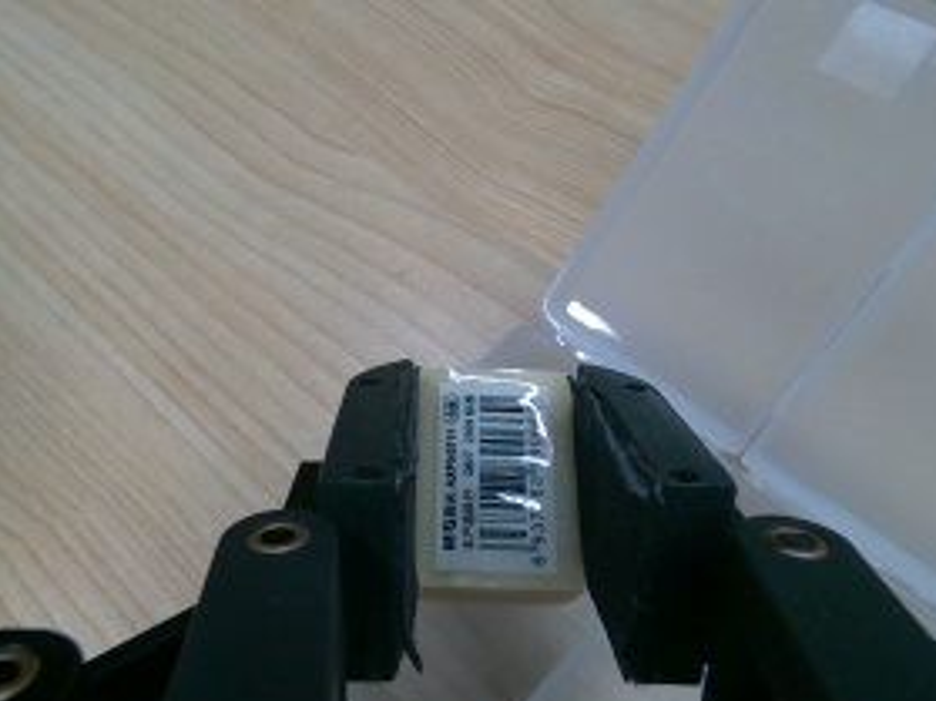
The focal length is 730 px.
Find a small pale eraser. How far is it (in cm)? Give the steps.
Location: (498, 494)
Edges: (499, 370), (499, 598)
Size in pixels = 598 - 370 = 228 px
Physical size ≈ 3.0 cm
Depth = focal length × physical size / size in pixels = 730 × 3.0 / 228 = 9.6 cm
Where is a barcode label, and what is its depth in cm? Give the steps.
Location: (491, 451)
Edges: (437, 476), (551, 476)
Size in pixels = 551 - 437 = 114 px
Physical size ≈ 1.4 cm
Depth = focal length × physical size / size in pixels = 730 × 1.4 / 114 = 9.0 cm
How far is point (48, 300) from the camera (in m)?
0.16
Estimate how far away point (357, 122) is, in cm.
19.0
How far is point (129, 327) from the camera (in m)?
0.16
